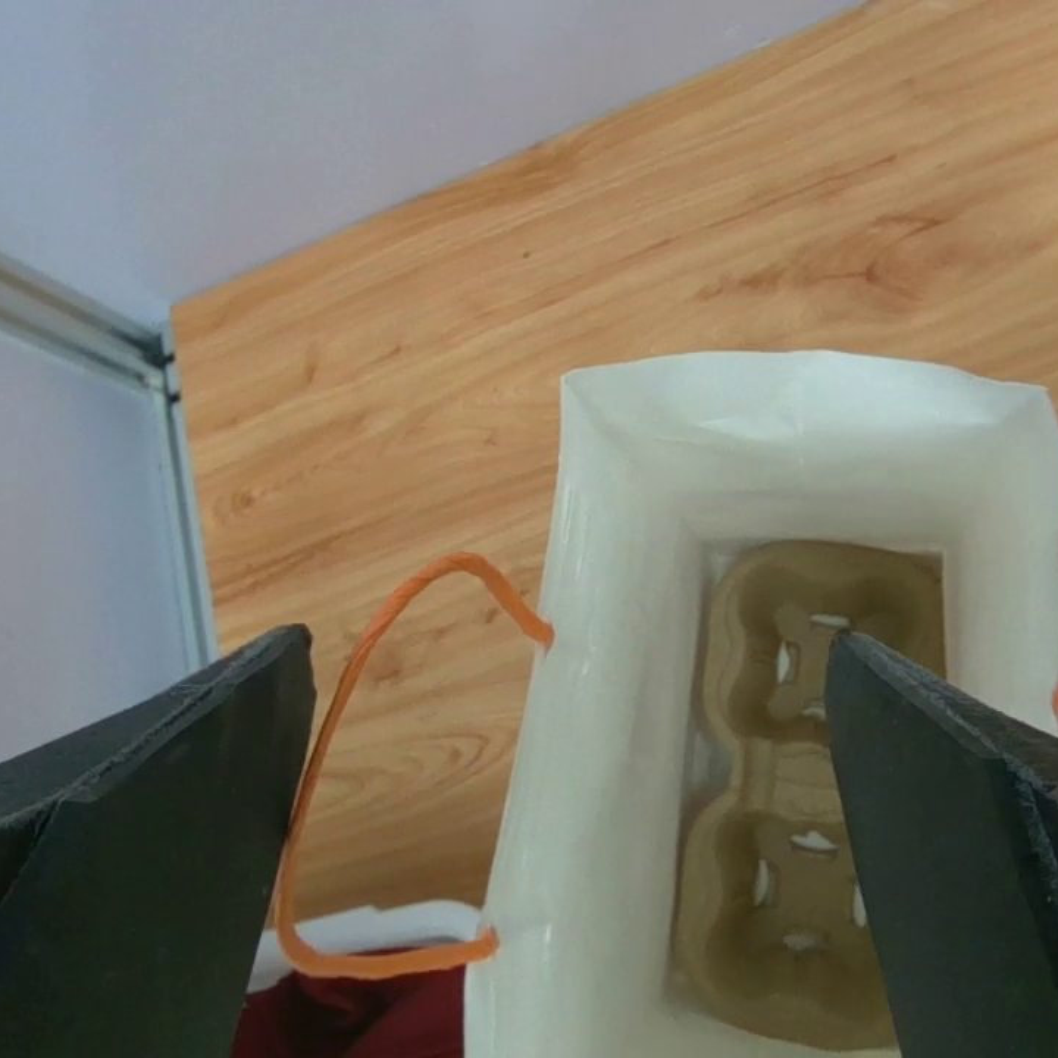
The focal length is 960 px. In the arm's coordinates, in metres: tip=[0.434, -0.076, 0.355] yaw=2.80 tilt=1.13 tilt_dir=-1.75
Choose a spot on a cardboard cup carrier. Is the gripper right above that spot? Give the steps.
Cardboard cup carrier: pixel (789, 861)
Where the gripper would land: (788, 727)
Error right in the image: about -0.003 m
Error up in the image: about -0.058 m
Image right, in the arm's axes = (cos(yaw), sin(yaw)) = (cos(2.80), sin(2.80)) = (-0.942, 0.335)
Image up, in the arm's axes = (-sin(yaw), cos(yaw)) = (-0.335, -0.942)
Move = error right * image right + error up * image up = -0.003 * (-0.942, 0.335) + (-0.058) * (-0.335, -0.942) = (0.022, 0.054) m
Goal = tip + move = (0.434, -0.076) + (0.022, 0.054) = (0.456, -0.022) m
Length of the move = sqrt(0.022^2 + 0.054^2) = 0.058 m
Lined up (within 0.02 m)? 0.058 >= 0.02, so no
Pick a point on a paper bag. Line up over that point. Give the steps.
Paper bag: pixel (811, 398)
Where the gripper would land: (788, 727)
Error right in the image: about 0.033 m
Error up in the image: about 0.070 m
Image right, in the arm's axes = (cos(yaw), sin(yaw)) = (cos(2.80), sin(2.80)) = (-0.942, 0.335)
Image up, in the arm's axes = (-sin(yaw), cos(yaw)) = (-0.335, -0.942)
Move = error right * image right + error up * image up = 0.033 * (-0.942, 0.335) + 0.070 * (-0.335, -0.942) = (-0.055, -0.055) m
Goal = tip + move = (0.434, -0.076) + (-0.055, -0.055) = (0.379, -0.131) m
Length of the move = sqrt((-0.055)^2 + (-0.055)^2) = 0.078 m
Lined up before the move (within 0.02 m)? 0.078 >= 0.02, so no
